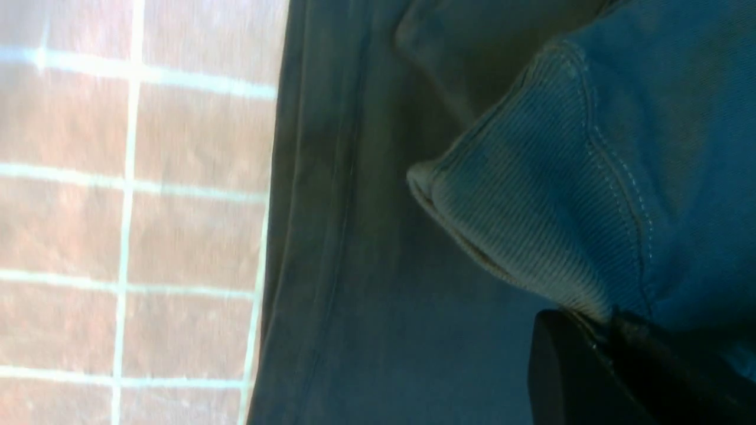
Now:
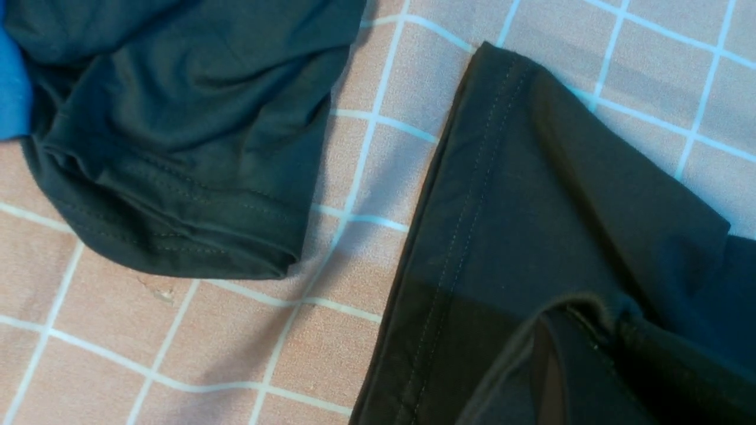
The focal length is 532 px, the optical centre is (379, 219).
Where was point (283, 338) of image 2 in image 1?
out of view
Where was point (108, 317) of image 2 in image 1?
out of view
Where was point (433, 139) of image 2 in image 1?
out of view
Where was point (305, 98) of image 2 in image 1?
out of view
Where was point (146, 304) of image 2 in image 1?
out of view
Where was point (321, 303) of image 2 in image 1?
out of view
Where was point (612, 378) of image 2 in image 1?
on the gripper
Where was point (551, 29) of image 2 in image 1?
out of view
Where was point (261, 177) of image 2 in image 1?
out of view
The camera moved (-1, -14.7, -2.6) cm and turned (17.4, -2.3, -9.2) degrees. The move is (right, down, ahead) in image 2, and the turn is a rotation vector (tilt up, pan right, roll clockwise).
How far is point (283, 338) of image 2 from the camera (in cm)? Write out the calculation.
In image 1: out of view, so can't triangulate
Estimated depth ≈ 21.9 cm
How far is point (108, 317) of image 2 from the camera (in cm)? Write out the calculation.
In image 1: out of view, so can't triangulate
Estimated depth ≈ 21.0 cm
